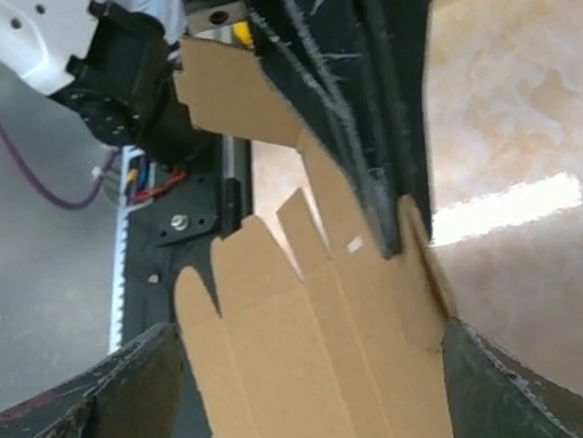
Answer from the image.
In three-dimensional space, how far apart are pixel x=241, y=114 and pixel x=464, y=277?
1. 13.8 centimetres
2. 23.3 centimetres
2
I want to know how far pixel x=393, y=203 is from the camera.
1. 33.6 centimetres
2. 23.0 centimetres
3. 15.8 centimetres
3
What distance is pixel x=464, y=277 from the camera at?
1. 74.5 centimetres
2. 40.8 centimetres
2
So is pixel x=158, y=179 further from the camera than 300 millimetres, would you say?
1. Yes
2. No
1
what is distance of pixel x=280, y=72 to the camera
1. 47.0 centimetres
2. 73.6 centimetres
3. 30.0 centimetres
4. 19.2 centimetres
4
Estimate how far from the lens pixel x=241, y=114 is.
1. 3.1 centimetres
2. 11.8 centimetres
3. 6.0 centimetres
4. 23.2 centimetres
4
